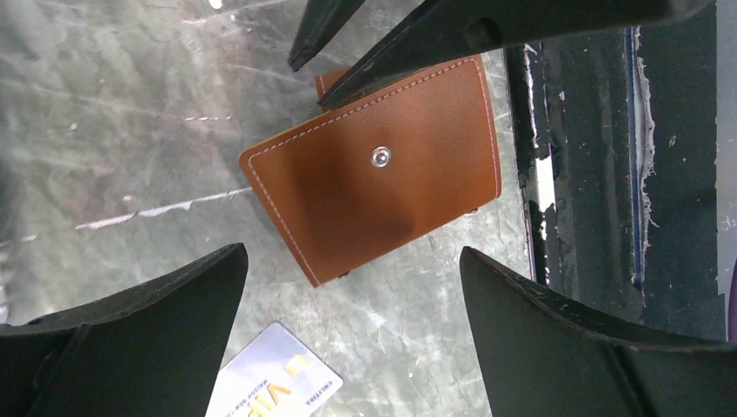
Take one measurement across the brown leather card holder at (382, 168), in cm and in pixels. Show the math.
Actual size ≈ 10.4 cm
Opposite edges: (274, 222), (492, 118)
Apparent size = √((492 − 274)² + (222 − 118)²) = 242 px
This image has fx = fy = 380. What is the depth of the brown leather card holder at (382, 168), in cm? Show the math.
Depth = focal length × actual size / apparent size = 380 × 10.4 / 242 = 16.3 cm
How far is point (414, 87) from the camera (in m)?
0.149
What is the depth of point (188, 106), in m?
0.168
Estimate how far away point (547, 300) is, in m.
0.092
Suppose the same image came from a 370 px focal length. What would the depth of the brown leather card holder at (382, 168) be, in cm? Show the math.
Depth = focal length × actual size / apparent size = 370 × 10.4 / 242 = 15.9 cm
